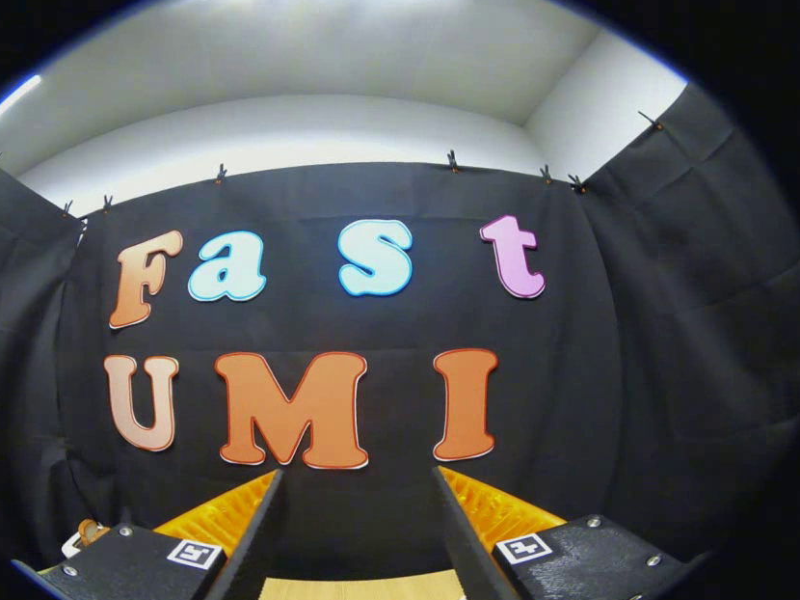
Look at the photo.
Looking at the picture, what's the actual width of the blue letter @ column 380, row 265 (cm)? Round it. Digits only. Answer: 16
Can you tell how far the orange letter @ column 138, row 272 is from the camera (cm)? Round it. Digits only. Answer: 79
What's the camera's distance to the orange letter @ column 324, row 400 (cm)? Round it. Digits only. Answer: 68
